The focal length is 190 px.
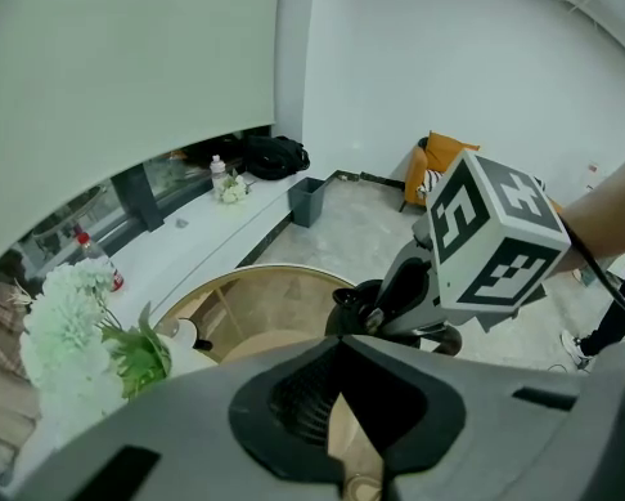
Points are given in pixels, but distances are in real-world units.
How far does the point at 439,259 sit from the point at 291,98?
52.85 inches

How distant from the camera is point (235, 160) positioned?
1183 mm

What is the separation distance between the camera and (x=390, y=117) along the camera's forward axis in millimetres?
1648

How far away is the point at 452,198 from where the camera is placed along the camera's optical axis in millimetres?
110

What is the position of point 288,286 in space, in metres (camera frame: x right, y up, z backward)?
(-0.067, -0.101, -0.542)

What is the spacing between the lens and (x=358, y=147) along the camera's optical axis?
1974 millimetres

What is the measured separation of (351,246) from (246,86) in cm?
117.4

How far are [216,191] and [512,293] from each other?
1.09m

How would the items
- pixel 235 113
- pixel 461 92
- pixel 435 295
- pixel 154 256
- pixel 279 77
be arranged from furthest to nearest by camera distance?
1. pixel 461 92
2. pixel 279 77
3. pixel 235 113
4. pixel 154 256
5. pixel 435 295

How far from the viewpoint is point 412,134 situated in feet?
5.48

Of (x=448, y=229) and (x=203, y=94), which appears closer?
(x=448, y=229)

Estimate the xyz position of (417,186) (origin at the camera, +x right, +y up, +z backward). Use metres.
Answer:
(0.875, 0.542, -1.440)

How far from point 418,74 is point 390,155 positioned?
893mm

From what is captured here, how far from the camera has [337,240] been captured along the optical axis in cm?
138.3

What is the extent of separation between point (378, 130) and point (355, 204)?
0.88m

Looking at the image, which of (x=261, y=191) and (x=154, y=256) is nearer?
(x=154, y=256)

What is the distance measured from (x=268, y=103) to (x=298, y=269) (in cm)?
110.7

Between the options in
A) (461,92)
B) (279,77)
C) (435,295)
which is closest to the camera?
(435,295)

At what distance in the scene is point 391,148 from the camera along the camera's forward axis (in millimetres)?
1851

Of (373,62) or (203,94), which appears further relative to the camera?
(373,62)

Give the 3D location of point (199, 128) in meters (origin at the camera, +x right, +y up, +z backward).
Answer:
(-0.516, 0.536, -0.727)

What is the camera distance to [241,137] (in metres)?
1.15

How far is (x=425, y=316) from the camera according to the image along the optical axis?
15.2cm
